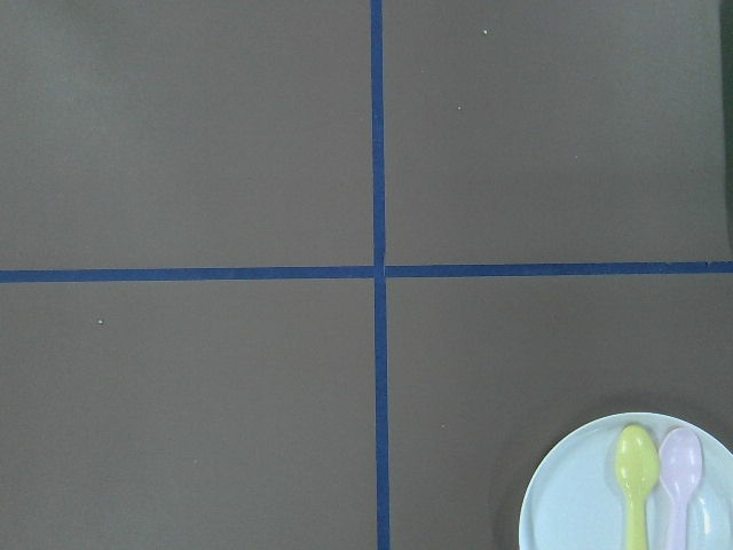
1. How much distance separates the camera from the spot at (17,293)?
~436 mm
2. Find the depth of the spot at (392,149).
~439 mm
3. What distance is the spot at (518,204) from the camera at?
~434 mm
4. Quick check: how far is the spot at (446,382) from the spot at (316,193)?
~185 mm
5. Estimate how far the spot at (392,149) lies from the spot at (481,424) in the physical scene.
~233 mm
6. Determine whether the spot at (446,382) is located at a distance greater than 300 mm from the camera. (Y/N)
Y
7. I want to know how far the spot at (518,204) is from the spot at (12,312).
~423 mm
